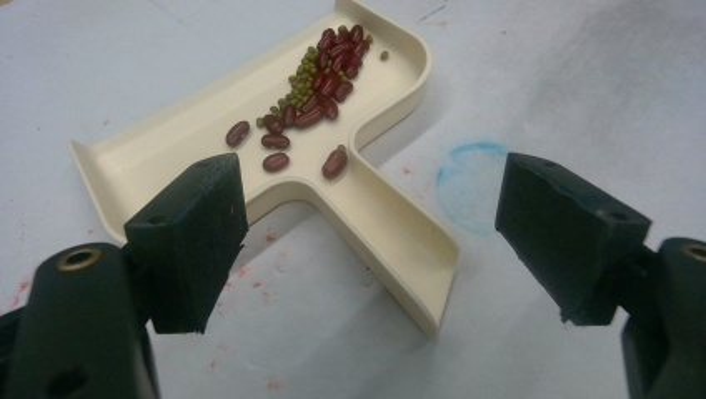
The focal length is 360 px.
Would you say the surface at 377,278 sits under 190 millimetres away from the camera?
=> yes
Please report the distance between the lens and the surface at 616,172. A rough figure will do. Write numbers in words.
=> one hundred fifty-six millimetres
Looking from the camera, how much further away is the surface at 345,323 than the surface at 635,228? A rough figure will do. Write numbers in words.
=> sixty-five millimetres
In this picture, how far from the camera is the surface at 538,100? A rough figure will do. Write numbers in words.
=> one hundred eighty-one millimetres
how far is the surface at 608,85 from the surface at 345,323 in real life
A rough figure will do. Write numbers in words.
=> one hundred seventy-six millimetres
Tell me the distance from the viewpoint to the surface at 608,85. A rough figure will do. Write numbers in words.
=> one hundred eighty-two millimetres
